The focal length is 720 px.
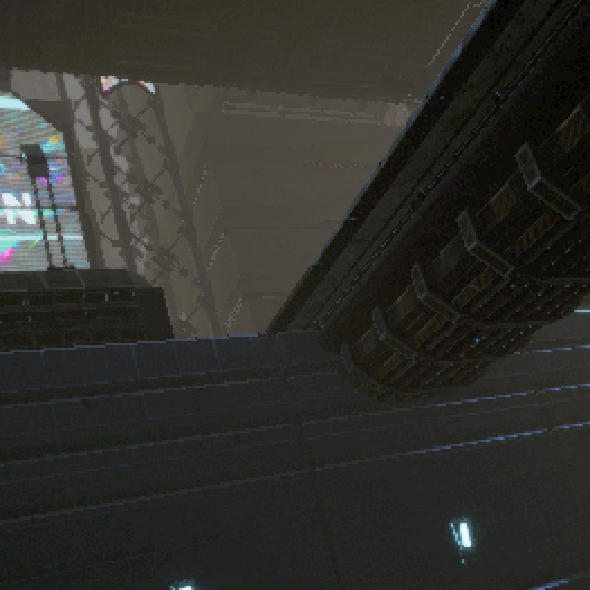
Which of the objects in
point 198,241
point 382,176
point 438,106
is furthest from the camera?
point 198,241

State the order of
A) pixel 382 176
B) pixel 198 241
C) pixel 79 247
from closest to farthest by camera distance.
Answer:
pixel 382 176 → pixel 79 247 → pixel 198 241

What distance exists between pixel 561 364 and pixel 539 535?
13.9 feet

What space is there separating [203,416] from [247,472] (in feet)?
4.18

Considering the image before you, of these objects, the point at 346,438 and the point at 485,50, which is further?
the point at 346,438

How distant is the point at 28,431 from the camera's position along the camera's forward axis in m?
11.4

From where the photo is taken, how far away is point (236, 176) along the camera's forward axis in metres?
30.4

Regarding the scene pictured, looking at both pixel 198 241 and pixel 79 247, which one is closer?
pixel 79 247

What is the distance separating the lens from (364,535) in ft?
41.8

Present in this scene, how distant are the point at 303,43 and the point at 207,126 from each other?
314 inches

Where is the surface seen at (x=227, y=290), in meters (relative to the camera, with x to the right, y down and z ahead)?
(-2.65, 0.02, 29.29)

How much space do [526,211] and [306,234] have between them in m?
20.1

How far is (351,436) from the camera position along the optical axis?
44.3ft

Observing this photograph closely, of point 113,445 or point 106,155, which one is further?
point 106,155

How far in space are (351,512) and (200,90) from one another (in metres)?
26.3

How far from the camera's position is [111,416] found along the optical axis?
12010 mm

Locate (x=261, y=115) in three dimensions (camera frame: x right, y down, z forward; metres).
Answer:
(-1.46, -7.59, 34.59)

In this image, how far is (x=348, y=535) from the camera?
1262cm

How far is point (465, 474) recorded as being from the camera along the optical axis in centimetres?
1400

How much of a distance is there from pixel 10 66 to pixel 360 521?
54.0 ft

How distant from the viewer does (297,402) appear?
13.5 metres

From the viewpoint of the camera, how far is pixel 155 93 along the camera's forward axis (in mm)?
31147

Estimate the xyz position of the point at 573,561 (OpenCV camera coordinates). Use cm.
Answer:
(586, 557, 1411)
